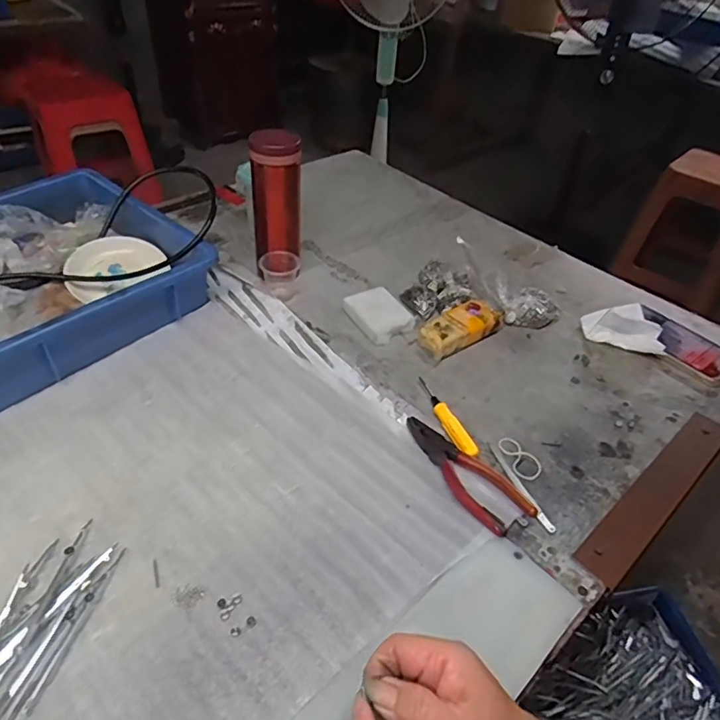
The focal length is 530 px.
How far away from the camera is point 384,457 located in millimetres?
506

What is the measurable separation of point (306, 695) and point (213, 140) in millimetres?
2354

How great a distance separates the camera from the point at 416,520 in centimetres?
45.7

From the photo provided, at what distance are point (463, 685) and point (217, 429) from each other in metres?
0.325

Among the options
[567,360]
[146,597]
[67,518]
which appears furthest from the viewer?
[567,360]

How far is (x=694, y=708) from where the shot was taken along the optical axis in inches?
32.75

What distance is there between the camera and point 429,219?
866 mm

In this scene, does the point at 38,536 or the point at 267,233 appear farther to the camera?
the point at 267,233

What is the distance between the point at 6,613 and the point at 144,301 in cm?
30.8

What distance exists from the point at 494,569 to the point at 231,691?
0.695ft

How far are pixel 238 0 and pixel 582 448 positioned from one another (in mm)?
2197

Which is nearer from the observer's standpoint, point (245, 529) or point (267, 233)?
point (245, 529)

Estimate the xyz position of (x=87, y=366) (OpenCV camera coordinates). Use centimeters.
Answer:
(-29.0, 0.7, 56.7)

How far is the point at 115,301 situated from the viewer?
0.544 metres

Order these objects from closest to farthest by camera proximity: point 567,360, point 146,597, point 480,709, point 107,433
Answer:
point 480,709 < point 146,597 < point 107,433 < point 567,360

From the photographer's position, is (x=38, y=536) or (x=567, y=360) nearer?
(x=38, y=536)

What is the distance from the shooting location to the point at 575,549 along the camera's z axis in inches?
17.81

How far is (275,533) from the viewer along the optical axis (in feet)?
1.461

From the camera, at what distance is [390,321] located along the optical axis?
636 mm

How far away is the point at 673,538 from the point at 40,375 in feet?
3.824

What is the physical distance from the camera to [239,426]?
526 millimetres

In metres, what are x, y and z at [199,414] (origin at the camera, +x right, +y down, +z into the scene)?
(-0.161, 0.054, 0.536)

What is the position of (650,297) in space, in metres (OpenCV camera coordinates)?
(0.381, -0.082, 0.698)
